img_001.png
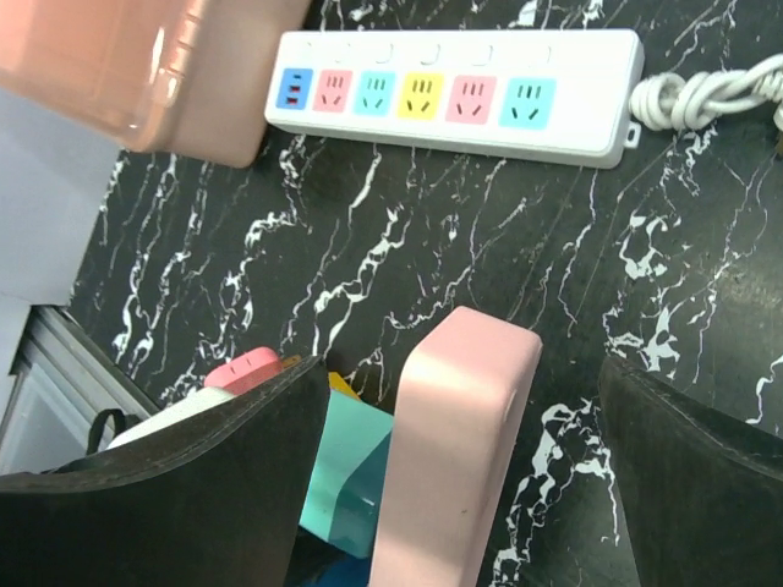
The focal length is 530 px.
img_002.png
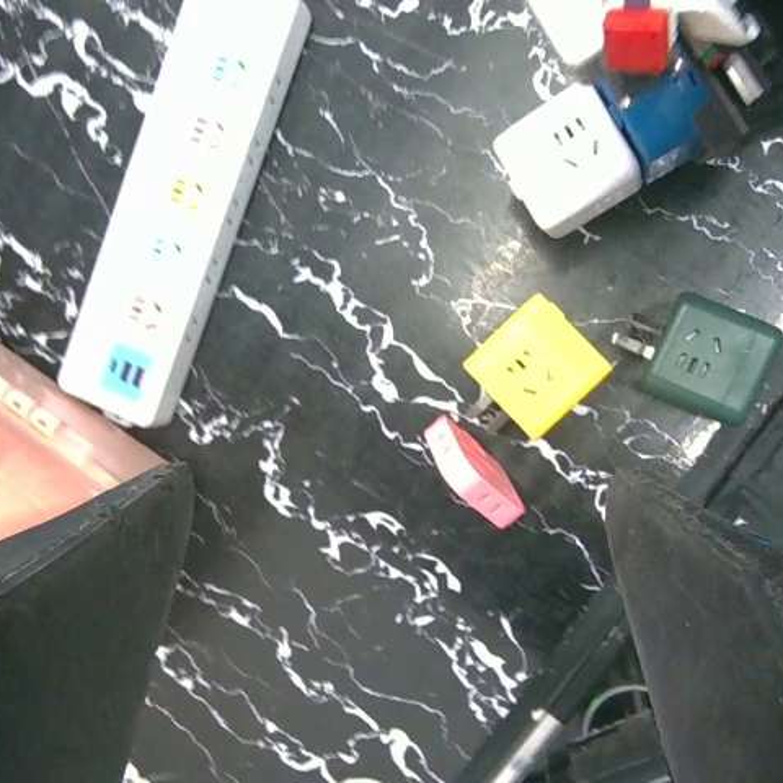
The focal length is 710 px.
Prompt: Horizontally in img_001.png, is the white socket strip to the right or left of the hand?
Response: right

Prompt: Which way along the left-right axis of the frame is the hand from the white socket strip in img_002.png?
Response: right

